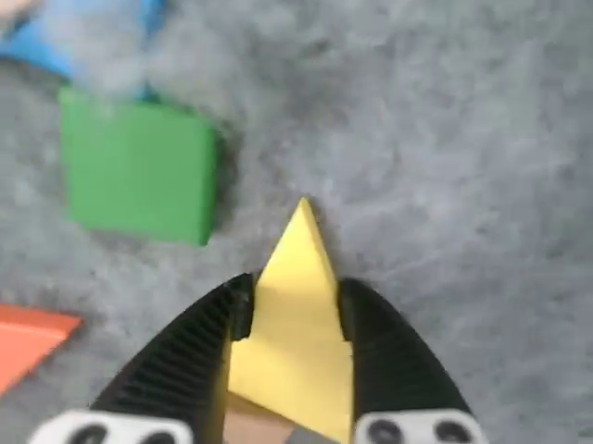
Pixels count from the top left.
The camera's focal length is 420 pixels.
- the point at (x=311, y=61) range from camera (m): 0.090
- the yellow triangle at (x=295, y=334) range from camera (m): 0.120
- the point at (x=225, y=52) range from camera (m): 0.090
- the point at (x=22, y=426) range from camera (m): 0.159
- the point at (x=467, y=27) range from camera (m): 0.085
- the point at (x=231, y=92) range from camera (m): 0.094
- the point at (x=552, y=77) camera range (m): 0.089
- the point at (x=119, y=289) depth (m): 0.123
